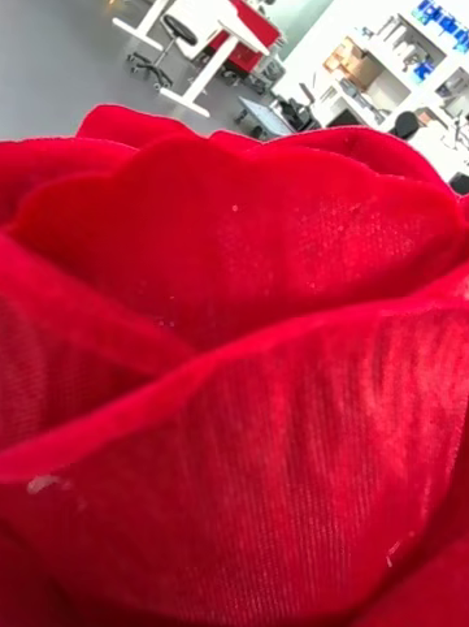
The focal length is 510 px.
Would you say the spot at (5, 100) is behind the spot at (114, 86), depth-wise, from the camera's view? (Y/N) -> N.
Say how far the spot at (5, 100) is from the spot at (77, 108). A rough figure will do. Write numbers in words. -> Fifty centimetres.
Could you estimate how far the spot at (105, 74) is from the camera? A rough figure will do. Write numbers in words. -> Three hundred fifty-five centimetres.
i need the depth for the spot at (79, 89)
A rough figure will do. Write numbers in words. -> Three hundred seventeen centimetres.
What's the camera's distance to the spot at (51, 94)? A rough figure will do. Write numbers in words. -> Two hundred eighty-nine centimetres.
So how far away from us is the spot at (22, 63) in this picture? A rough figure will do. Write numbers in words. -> Two hundred ninety-two centimetres.
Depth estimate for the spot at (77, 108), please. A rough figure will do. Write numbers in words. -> Two hundred ninety-eight centimetres.
